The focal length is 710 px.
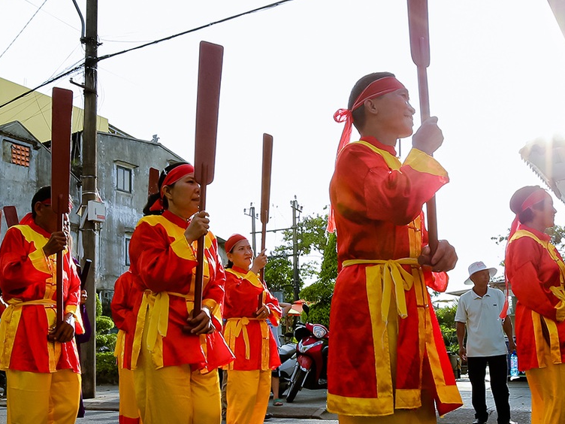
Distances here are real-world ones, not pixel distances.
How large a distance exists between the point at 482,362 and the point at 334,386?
5003mm

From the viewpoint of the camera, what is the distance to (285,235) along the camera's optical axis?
37.3m

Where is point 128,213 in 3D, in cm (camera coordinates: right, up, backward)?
(-613, -9, -2776)

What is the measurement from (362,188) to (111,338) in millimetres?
19101

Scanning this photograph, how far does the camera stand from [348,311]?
2764 millimetres

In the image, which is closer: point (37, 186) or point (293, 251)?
point (37, 186)

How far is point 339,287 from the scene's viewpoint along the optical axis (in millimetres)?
2838

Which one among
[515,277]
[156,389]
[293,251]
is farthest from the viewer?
[293,251]

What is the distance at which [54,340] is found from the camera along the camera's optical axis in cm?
400

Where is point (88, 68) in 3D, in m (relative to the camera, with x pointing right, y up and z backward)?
(-2.85, 2.06, -10.32)

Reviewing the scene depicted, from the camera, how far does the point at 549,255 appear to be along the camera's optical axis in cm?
475

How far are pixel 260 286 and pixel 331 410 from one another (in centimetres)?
353

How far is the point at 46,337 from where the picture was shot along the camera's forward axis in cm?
401

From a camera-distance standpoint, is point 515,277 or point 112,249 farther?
point 112,249

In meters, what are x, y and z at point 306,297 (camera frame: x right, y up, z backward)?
(1.15, -4.37, -35.66)

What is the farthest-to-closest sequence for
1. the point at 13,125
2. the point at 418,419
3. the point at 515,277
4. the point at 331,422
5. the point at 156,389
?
the point at 13,125 → the point at 331,422 → the point at 515,277 → the point at 156,389 → the point at 418,419

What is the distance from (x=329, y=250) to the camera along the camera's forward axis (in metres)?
34.5

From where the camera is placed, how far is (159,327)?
3.60m

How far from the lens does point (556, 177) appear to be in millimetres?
13933

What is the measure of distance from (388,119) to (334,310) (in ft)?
2.69

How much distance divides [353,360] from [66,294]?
221 centimetres

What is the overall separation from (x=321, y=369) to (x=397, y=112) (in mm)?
10503

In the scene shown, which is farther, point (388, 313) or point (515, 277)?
point (515, 277)
